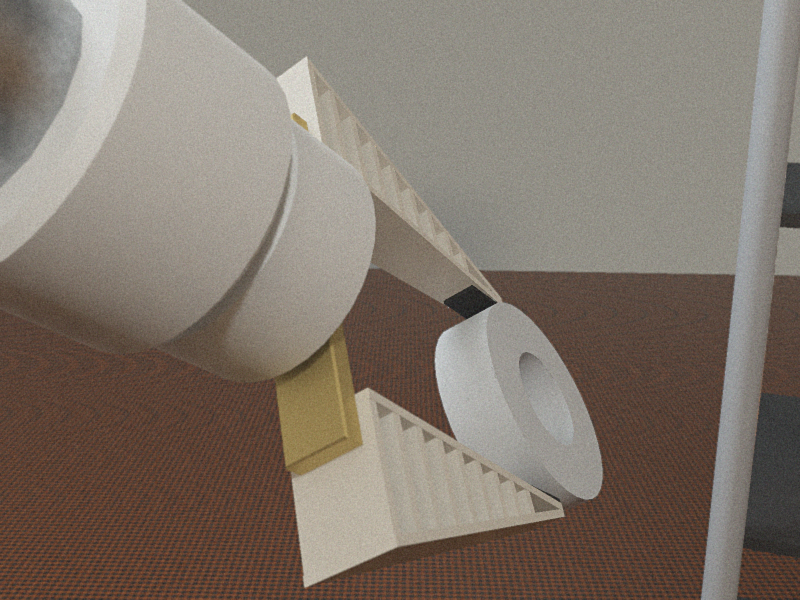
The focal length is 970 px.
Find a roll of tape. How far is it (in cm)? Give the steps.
Location: (505, 409)
Endpoints: (466, 320), (568, 508)
Size in the image = sqrt((568 - 466)^2 + (508 - 320)^2) = 214 px
Actual size: about 6.5 cm
Distance = focal length * actual size / size in the image = 970 * 6.5 / 214 = 29.5 cm
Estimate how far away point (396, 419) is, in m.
0.213
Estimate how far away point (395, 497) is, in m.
0.204
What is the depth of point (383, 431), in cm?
21.3
